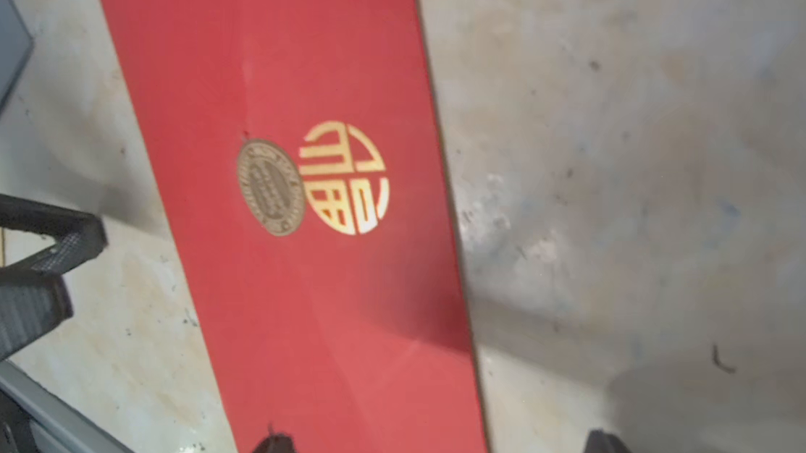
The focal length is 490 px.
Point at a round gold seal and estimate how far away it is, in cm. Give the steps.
Pixel: (271, 183)
Edge pixels: (254, 140), (289, 233)
Span in pixels = √((289 − 254)² + (233 − 140)²) = 99 px
True span ≈ 2.5 cm
Depth = focal length × true span ÷ span in pixels = 490 × 2.5 ÷ 99 = 12.4 cm
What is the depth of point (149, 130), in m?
0.148
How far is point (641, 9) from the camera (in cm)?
7.4
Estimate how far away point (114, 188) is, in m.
0.170
